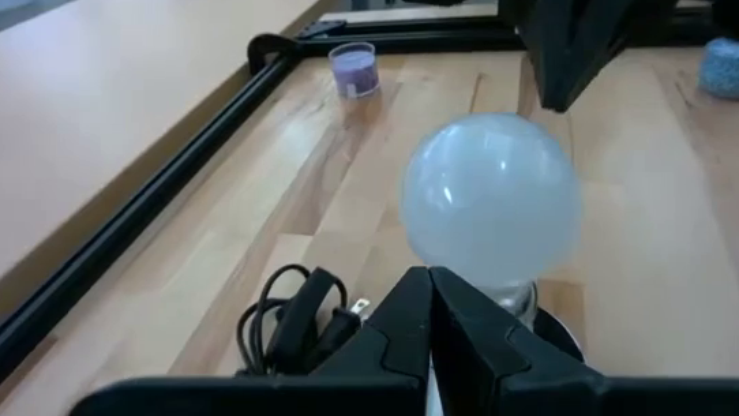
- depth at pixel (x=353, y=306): 27 centimetres
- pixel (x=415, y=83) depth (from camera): 49 centimetres
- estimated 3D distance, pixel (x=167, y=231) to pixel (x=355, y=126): 20 centimetres
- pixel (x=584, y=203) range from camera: 31 centimetres
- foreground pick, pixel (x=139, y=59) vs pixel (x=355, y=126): Pixel (x=355, y=126)
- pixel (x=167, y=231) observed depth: 36 centimetres
